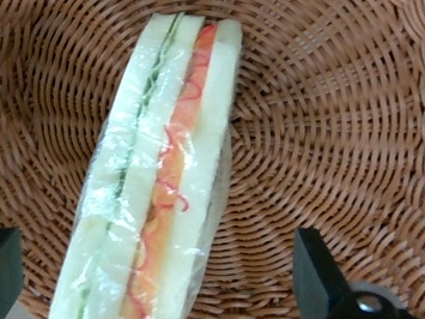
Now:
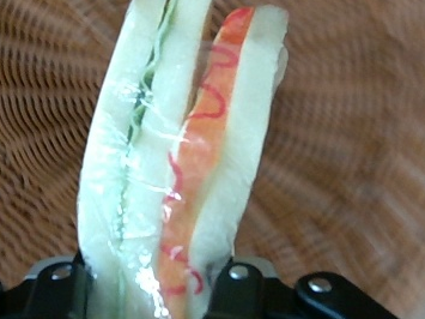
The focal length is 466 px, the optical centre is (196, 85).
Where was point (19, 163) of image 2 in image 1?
[65, 185]
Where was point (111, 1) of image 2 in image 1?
hidden
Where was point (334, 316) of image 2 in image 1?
on the gripper
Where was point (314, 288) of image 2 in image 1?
on the gripper
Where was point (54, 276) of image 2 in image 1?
on the gripper
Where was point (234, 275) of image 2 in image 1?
on the gripper
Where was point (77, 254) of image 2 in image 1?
on the gripper
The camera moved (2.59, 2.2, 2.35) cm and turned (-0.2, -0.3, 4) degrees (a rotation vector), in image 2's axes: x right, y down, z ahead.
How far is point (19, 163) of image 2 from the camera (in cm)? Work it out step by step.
Match in image 1: (65, 185)
Lens distortion: small
With the camera's turn undone = (65, 185) rotated by (0.2, 0.3, -4) degrees = (75, 192)
Shift in x = 75 - 19 = 56 px
Pixels from centre = 75 - 196 = -121 px
Depth = (focal length * move right - pixels from centre * move ahead) / shift = (466 * 2.59 - (-121) * 2.35) / 56 = (1206.94 - (-284.35)) / 56 = 1491.29 / 56 = 26.6 cm
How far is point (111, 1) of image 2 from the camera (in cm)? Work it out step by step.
Match in image 1: hidden, so can't triangulate
Depth by eye: about 22.8 cm
